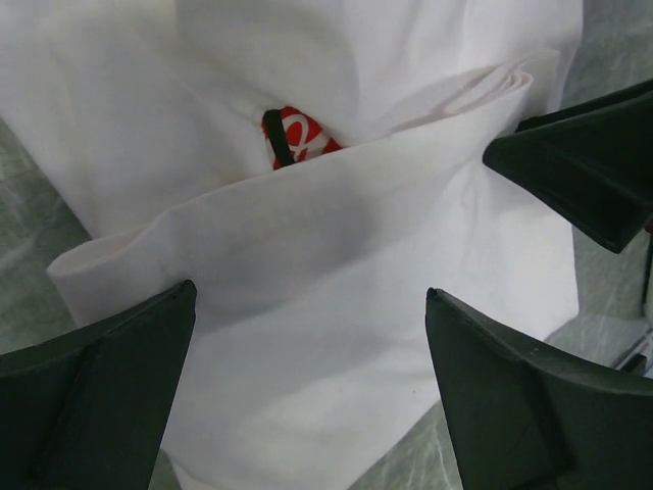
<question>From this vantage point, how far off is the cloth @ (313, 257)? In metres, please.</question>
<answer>The depth is 0.178 metres.</answer>
